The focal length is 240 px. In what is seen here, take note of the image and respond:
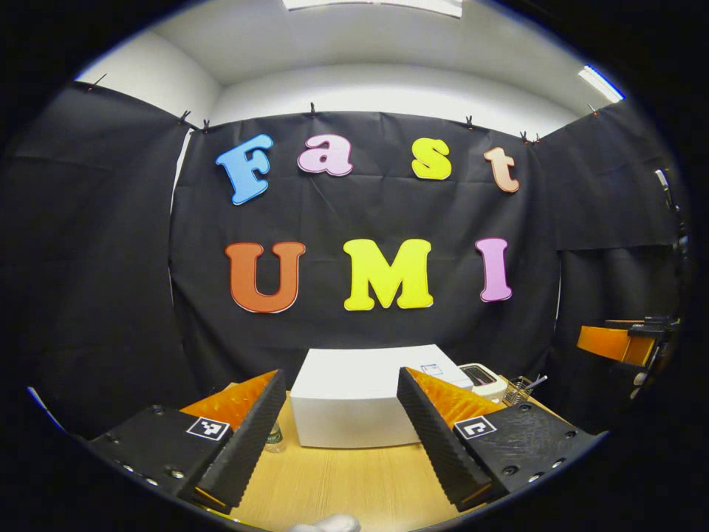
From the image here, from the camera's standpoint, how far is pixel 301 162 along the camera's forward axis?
84.6 cm

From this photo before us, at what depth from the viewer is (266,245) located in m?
0.828

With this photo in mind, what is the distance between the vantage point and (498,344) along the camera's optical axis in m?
0.836

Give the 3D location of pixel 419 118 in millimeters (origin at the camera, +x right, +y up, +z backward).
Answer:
(320, 814, -907)

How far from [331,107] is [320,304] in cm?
100.7

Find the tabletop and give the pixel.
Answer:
[334, 481]

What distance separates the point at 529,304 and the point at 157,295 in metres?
1.515

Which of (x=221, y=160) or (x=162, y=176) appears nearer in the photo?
(x=162, y=176)

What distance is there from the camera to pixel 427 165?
89.6 cm

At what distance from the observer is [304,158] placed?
84.8 cm

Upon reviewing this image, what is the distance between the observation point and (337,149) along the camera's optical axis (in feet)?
2.836

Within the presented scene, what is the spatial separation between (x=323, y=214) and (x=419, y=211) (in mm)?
373

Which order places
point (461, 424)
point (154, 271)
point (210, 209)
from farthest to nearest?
point (210, 209) > point (154, 271) > point (461, 424)

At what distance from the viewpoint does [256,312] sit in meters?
0.798

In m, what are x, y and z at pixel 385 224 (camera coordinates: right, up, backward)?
(0.116, 0.175, -0.871)

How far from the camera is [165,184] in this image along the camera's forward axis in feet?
2.194

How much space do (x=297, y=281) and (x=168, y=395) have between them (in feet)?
2.582
